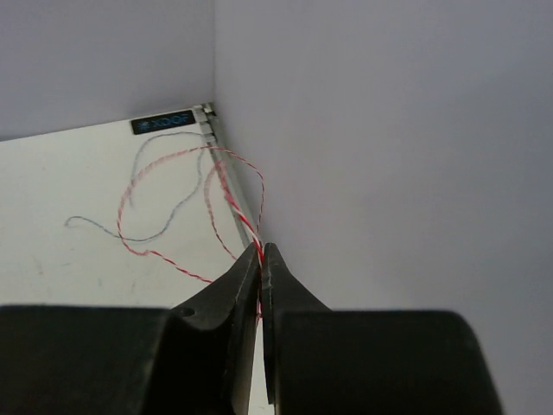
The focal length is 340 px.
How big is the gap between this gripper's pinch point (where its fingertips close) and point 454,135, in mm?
128

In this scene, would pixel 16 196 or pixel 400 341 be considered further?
pixel 16 196

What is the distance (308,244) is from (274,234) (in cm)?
10.8

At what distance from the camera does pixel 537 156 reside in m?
0.153

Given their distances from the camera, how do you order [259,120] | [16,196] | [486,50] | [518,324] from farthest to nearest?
[16,196], [259,120], [518,324], [486,50]

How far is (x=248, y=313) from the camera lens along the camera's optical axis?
74 mm

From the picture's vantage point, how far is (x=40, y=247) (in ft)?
1.551

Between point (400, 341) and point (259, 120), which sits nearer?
point (400, 341)

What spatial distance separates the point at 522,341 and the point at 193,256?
411mm

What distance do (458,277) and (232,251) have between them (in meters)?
0.356

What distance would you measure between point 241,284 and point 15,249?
513mm

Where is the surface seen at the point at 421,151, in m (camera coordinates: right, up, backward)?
(0.091, 0.039, -0.213)

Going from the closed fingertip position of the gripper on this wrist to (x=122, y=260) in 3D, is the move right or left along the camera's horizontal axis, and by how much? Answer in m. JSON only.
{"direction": "left", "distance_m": 0.216}

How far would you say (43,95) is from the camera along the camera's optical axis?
0.500 m

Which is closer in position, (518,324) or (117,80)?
(518,324)

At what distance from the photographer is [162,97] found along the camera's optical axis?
58.9 cm

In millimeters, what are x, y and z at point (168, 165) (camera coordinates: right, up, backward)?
(-182, 79, -564)

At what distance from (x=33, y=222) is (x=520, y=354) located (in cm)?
57.8

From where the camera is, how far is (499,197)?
17.5 cm

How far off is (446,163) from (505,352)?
11.6 cm

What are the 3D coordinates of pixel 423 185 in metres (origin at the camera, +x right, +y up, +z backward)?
(0.096, 0.018, -0.219)

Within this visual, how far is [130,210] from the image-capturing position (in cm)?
51.9

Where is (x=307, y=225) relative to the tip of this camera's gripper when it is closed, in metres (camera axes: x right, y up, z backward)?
(0.042, 0.002, -0.245)

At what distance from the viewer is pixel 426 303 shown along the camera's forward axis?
0.247 meters

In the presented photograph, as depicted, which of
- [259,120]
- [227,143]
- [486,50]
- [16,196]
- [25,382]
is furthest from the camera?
[227,143]

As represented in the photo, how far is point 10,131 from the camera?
0.532 m

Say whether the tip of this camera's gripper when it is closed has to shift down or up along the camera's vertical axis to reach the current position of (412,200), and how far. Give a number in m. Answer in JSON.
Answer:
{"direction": "up", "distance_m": 0.025}
